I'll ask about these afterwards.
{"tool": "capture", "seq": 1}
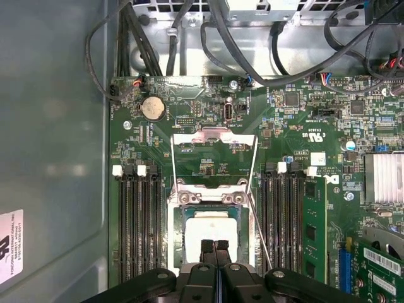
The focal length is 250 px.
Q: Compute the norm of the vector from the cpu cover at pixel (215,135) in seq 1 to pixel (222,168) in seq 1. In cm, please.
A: 2.9 centimetres
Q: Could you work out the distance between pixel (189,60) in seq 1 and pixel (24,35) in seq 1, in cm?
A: 14.3 centimetres
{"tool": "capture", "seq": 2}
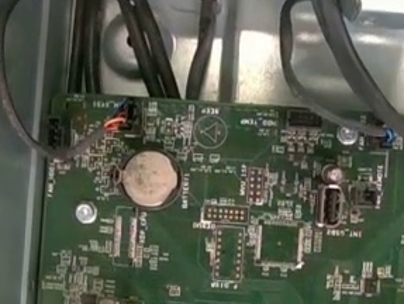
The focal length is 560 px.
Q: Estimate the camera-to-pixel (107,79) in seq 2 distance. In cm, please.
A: 23.1 centimetres
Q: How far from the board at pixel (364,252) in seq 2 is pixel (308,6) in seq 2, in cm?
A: 9.8 centimetres
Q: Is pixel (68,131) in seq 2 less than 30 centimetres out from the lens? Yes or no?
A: Yes
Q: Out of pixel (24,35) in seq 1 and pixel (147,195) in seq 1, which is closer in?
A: Pixel (24,35) in seq 1
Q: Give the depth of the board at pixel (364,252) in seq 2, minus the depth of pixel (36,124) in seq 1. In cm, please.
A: 6.8 centimetres
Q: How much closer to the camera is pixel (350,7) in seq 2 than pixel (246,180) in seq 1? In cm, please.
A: 8.6 centimetres
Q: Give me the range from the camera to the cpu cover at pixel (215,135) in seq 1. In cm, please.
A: 21.9 centimetres
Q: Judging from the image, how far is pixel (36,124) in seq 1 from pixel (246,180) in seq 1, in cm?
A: 15.8 centimetres
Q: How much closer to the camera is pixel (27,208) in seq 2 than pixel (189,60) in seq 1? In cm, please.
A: 3.3 centimetres
